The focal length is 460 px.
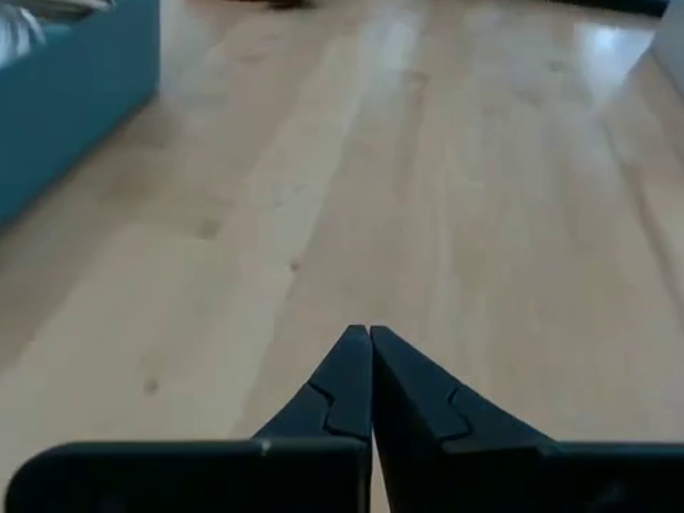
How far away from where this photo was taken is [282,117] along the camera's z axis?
329 mm

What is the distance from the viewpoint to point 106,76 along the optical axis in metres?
0.263

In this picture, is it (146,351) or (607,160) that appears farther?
(607,160)

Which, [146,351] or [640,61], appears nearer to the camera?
[146,351]

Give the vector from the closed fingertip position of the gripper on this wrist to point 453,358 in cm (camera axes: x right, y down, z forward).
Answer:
(4.3, 2.4, 9.2)

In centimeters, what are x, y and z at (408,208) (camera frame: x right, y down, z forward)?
(3.8, -2.8, 27.0)

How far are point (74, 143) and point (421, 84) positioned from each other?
0.266 metres

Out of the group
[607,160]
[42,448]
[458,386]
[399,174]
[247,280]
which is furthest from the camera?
[607,160]

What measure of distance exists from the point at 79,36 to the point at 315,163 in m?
0.144

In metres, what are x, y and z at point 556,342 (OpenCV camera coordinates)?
(0.098, 0.039, 0.213)

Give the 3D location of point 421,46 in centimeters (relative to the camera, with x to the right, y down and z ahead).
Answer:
(7.5, -20.2, 44.7)

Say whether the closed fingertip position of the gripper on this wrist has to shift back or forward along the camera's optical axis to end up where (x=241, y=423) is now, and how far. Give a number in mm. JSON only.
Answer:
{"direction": "forward", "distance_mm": 61}

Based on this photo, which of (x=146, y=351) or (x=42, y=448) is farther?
(x=146, y=351)

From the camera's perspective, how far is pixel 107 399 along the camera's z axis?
17.1cm

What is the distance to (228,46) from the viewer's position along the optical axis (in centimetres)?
40.7

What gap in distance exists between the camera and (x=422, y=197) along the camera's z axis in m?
0.280

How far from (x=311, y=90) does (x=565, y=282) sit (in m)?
0.234

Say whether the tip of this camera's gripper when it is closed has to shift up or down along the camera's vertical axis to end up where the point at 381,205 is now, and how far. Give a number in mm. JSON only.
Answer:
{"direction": "up", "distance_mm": 50}

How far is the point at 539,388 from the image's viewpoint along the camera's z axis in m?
0.195

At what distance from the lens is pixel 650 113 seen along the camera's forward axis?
391 mm

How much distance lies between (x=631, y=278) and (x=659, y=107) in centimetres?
23.5

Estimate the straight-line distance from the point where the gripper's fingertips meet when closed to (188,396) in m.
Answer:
0.099

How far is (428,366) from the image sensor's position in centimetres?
8.3

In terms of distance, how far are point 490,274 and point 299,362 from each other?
4.39 inches

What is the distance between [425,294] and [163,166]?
17.3 cm

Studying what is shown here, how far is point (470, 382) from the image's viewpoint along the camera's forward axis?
0.636ft

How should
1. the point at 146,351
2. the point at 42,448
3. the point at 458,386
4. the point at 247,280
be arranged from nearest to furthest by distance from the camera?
the point at 458,386 < the point at 42,448 < the point at 146,351 < the point at 247,280
